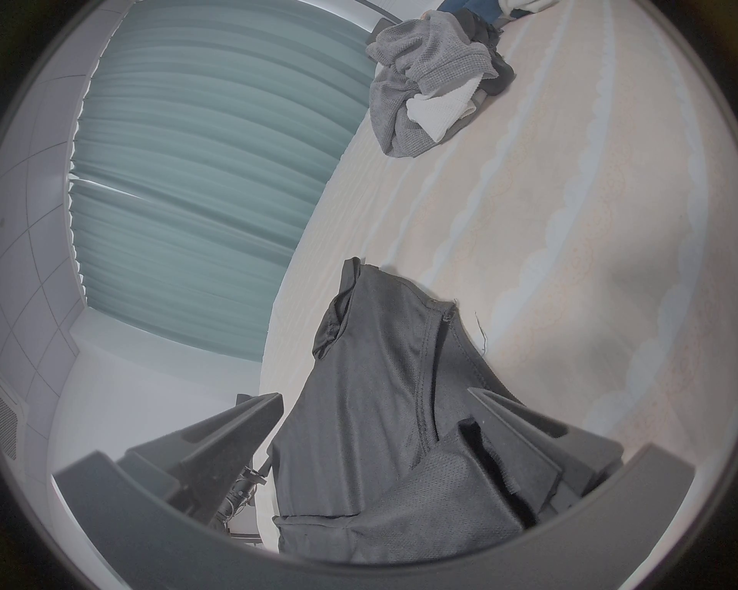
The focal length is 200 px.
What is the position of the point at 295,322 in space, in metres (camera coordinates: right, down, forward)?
(-0.219, 0.082, 0.570)

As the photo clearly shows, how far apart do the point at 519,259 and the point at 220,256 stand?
1892 mm

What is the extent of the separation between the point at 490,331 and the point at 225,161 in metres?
1.671

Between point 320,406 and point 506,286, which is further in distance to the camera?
point 320,406

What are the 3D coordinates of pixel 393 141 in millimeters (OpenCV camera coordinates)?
(41, -254, 279)

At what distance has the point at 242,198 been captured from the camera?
121.0 centimetres

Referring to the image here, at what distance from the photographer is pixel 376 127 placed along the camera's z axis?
0.274 metres

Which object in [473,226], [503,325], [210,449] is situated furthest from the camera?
[473,226]

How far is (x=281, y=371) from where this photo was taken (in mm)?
565

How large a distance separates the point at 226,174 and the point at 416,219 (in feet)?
5.075

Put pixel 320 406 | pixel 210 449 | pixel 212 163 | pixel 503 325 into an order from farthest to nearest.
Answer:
pixel 212 163
pixel 320 406
pixel 503 325
pixel 210 449

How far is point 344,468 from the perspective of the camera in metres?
0.169

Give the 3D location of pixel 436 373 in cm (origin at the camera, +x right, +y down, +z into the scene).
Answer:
(4.7, 5.4, 12.9)

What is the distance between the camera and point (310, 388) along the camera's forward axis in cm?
30.6

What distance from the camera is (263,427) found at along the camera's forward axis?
7.2cm

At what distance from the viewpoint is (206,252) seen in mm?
1354

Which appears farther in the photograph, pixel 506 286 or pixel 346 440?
pixel 346 440

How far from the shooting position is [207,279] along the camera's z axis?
4.905ft

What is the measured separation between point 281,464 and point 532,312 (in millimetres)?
517

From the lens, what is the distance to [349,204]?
453 millimetres

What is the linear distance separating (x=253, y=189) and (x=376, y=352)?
1536 mm

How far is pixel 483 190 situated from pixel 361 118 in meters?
1.469

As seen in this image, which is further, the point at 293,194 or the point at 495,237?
the point at 293,194
